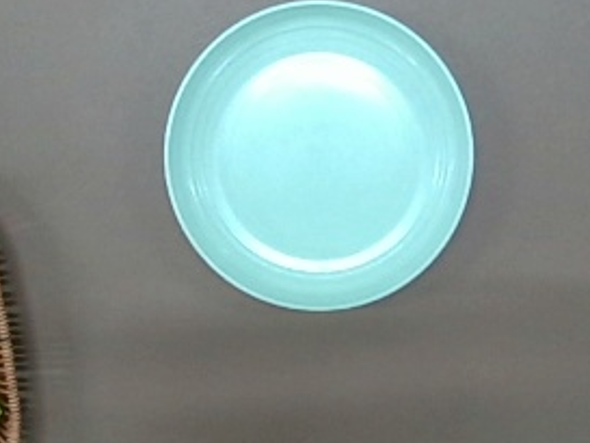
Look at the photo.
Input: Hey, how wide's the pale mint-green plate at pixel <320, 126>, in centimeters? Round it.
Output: 20 centimeters
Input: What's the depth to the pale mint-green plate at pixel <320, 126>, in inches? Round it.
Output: 22 inches
